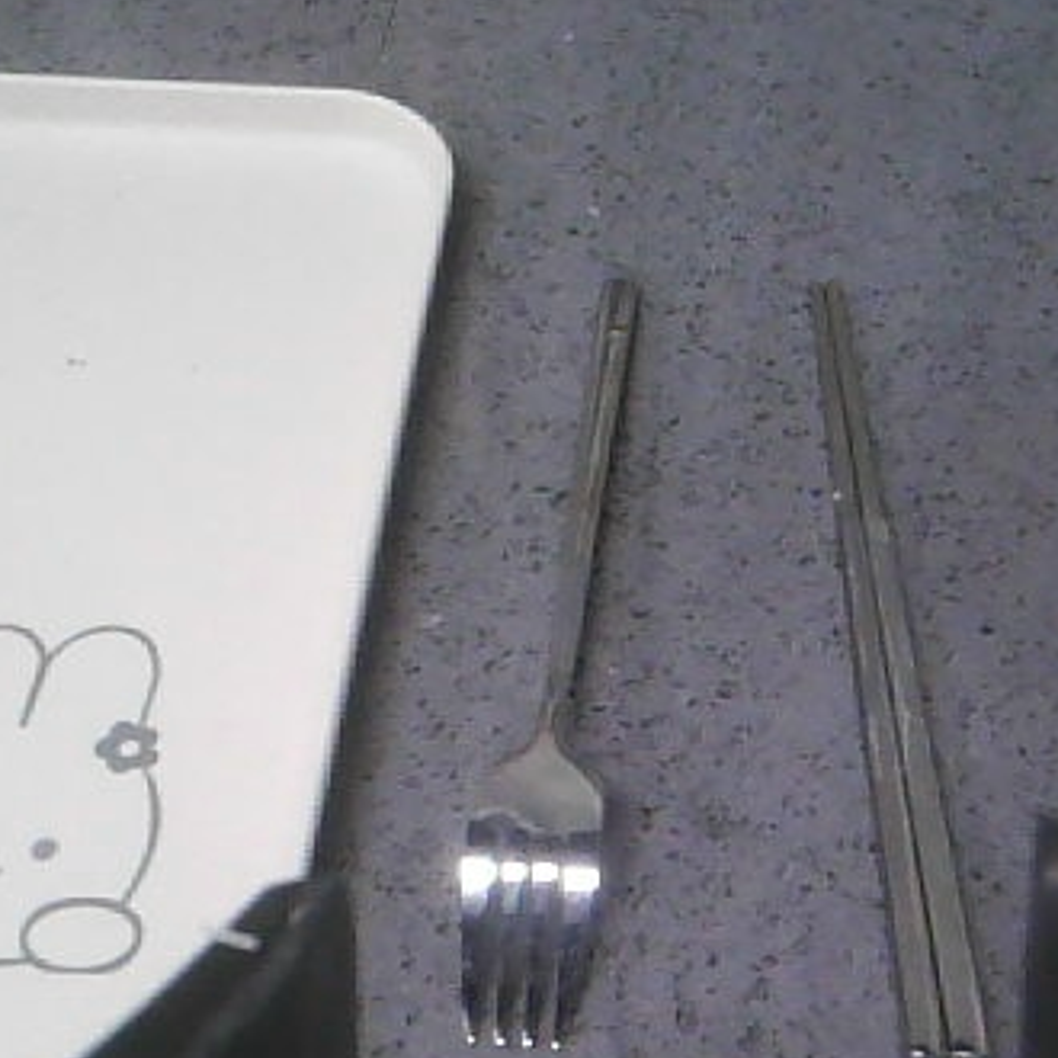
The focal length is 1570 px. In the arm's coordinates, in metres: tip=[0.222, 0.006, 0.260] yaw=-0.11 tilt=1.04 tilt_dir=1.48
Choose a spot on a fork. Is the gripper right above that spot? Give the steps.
Fork: pixel (533, 864)
Going straight down, the gripper lands: below the picture
Offset right in the picture: about -0.036 m
Offset up in the picture: about 0.087 m
Picture right, in the arm's axes = (cos(yaw), sin(yaw)) = (cos(-0.11), sin(-0.11)) = (0.994, -0.110)
Picture up, in the arm's axes = (-sin(yaw), cos(yaw)) = (0.110, 0.994)
Move = offset right * picture right + offset up * picture up = -0.036 * (0.994, -0.110) + 0.087 * (0.110, 0.994) = (-0.026, 0.090) m
Goal = tip + move = (0.222, 0.006) + (-0.026, 0.090) = (0.196, 0.096) m
Distance to move = sqrt((-0.026)^2 + 0.090^2) = 0.094 m
Lined up (within 0.02 m)? 0.094 >= 0.02, so no
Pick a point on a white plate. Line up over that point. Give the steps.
White plate: pixel (33, 363)
Going straight down, the gripper lands: below the picture
Offset right in the picture: about -0.155 m
Offset up in the picture: about 0.214 m
Picture right, in the arm's axes = (cos(yaw), sin(yaw)) = (cos(-0.11), sin(-0.11)) = (0.994, -0.110)
Picture up, in the arm's axes = (-sin(yaw), cos(yaw)) = (0.110, 0.994)
Move = offset right * picture right + offset up * picture up = -0.155 * (0.994, -0.110) + 0.214 * (0.110, 0.994) = (-0.131, 0.230) m
Goal = tip + move = (0.222, 0.006) + (-0.131, 0.230) = (0.091, 0.236) m
Distance to move = sqrt((-0.131)^2 + 0.230^2) = 0.265 m
Lined up before the move (within 0.02 m)? 0.265 >= 0.02, so no
